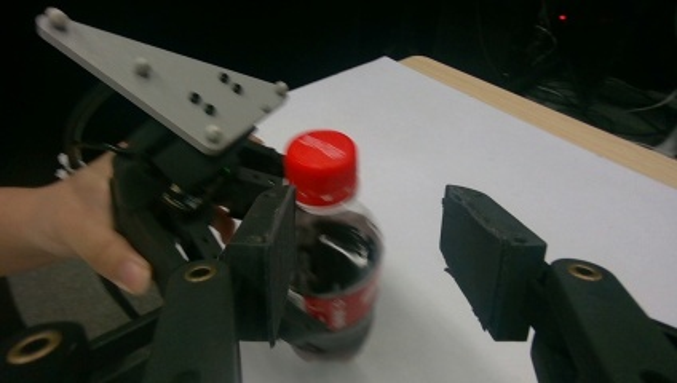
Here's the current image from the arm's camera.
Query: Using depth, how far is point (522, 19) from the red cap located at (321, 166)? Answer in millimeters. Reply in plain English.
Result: 1681 mm
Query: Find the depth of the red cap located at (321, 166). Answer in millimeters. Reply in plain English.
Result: Somewhere near 138 mm.
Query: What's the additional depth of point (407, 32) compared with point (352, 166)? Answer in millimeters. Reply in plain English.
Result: Around 1323 mm deeper.
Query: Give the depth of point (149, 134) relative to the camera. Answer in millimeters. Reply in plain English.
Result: Estimated at 154 mm.
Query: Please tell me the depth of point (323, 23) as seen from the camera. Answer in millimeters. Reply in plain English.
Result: Depth: 1196 mm.
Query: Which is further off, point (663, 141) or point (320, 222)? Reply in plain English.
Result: Farther: point (663, 141)
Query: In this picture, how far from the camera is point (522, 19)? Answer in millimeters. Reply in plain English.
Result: Approximately 1445 mm.
